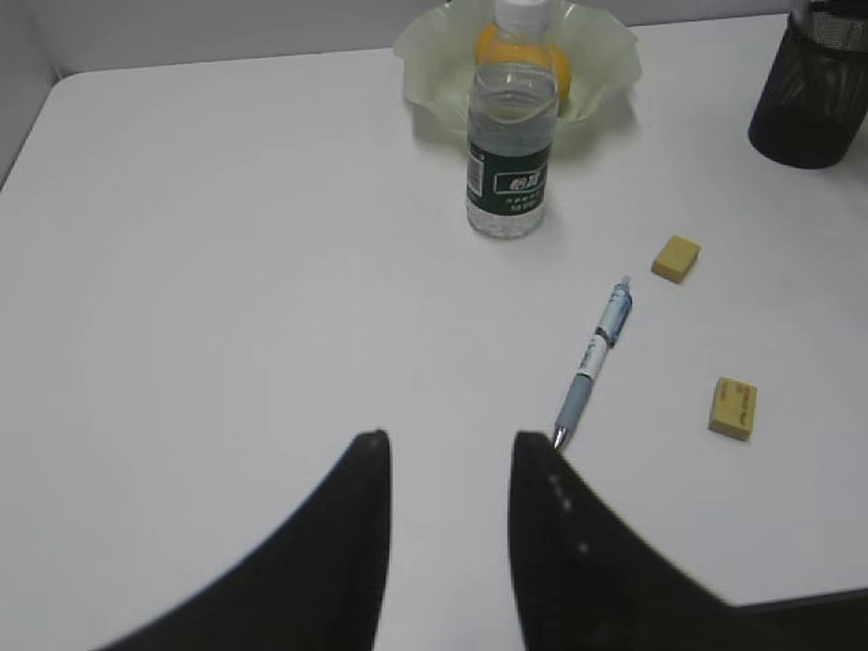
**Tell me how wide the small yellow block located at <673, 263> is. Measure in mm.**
23

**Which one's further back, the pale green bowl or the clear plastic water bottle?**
pale green bowl

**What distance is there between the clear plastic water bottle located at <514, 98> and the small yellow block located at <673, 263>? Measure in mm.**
160

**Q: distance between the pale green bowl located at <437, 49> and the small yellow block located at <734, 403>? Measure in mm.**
410

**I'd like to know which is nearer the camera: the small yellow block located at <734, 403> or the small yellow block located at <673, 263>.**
small yellow block located at <734, 403>

